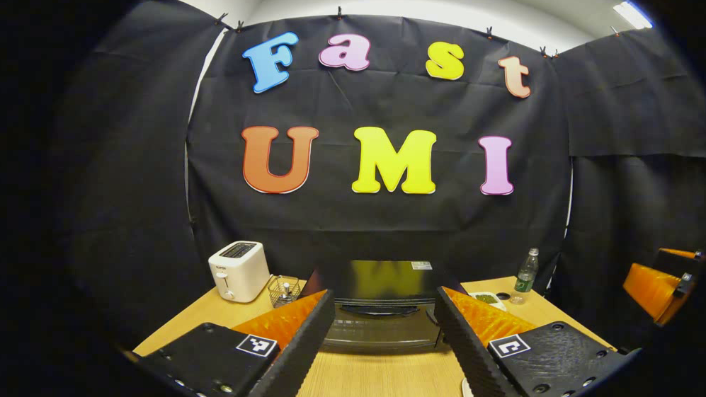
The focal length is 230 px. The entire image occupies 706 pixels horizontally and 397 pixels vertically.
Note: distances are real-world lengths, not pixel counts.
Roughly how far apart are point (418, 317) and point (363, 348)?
0.499ft

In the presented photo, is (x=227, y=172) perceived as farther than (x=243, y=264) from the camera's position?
Yes

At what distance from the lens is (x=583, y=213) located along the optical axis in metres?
0.549

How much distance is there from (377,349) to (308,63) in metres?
1.123

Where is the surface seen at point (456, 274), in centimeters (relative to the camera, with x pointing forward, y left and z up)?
(78.6, -40.0, -35.2)

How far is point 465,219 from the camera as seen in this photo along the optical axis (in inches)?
30.62

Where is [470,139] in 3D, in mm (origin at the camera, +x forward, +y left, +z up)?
(761, -447, 265)

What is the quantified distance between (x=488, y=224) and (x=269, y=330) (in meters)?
0.876

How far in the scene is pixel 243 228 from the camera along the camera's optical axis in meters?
0.822

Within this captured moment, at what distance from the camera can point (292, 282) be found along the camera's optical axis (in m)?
0.608

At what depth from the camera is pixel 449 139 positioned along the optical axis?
0.778 meters

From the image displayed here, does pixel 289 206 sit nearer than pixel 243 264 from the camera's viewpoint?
No

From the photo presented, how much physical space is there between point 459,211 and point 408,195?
211mm

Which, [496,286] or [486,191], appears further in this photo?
[486,191]

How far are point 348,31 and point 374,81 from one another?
1.163 feet

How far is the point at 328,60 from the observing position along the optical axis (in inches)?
31.29

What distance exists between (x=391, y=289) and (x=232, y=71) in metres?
1.120

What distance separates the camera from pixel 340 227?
2.753 feet

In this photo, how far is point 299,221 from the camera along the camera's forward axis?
83.7 centimetres

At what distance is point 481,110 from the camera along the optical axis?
0.742m

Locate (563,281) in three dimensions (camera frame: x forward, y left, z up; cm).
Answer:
(62.2, -92.8, -45.0)
